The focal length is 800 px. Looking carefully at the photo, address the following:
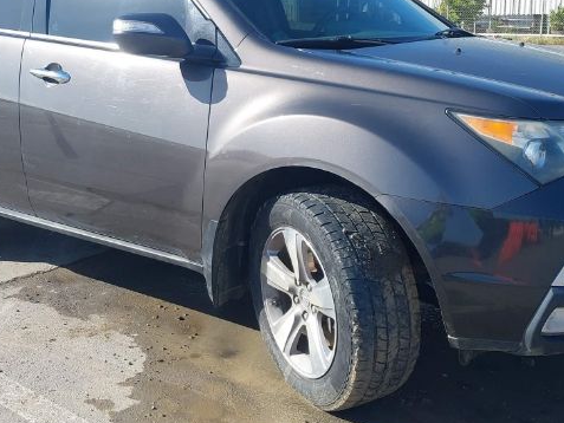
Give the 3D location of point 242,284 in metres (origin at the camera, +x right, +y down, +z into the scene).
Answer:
(-0.17, 0.31, 3.43)

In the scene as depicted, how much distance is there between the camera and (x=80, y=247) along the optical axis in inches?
201

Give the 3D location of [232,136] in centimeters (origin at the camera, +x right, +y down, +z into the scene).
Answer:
(-19, -29, 311)

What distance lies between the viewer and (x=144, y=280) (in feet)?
14.8

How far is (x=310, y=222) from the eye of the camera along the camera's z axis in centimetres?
290

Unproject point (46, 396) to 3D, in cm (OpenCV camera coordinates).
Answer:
(-95, 74, 325)

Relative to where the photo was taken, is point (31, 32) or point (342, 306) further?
point (31, 32)

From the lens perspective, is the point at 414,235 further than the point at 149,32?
No

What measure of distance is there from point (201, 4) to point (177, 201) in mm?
841

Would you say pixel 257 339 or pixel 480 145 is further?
pixel 257 339

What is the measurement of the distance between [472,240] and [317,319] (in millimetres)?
736

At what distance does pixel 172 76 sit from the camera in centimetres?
332

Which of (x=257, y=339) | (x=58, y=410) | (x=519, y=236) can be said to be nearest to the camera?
(x=519, y=236)

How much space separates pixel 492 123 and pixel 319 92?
65 centimetres

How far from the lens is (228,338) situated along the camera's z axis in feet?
12.5

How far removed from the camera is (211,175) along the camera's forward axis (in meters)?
3.20

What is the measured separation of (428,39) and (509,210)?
1.32m

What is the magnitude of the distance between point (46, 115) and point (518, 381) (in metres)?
2.43

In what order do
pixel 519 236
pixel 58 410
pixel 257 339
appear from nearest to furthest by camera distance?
pixel 519 236 → pixel 58 410 → pixel 257 339

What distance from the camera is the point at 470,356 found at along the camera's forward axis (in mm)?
2917

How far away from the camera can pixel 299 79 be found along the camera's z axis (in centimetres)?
300

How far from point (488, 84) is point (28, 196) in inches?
94.0

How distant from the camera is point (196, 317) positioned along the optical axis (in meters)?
4.03
